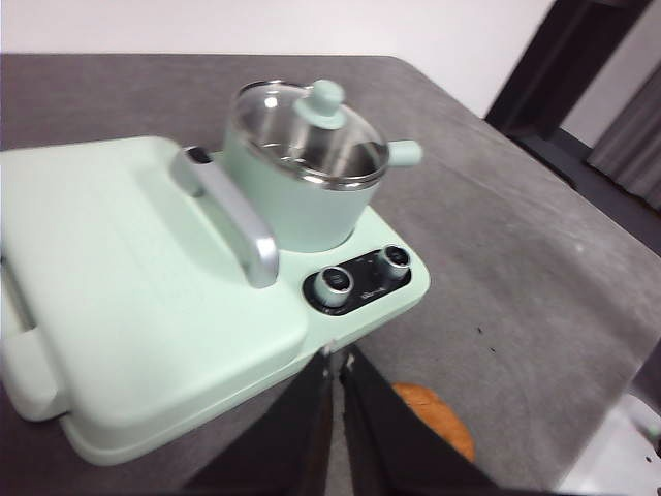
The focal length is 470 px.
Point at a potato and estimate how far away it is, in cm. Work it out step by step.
Location: (443, 420)
Edges: (402, 383), (474, 448)
Size in pixels = √((474 − 402)² + (448 − 383)²) = 97 px
True size ≈ 7.8 cm
Depth = focal length × true size / size in pixels = 470 × 7.8 / 97 = 37.8 cm
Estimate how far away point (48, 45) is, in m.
0.634
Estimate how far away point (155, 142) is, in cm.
44.3
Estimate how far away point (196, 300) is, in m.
0.333
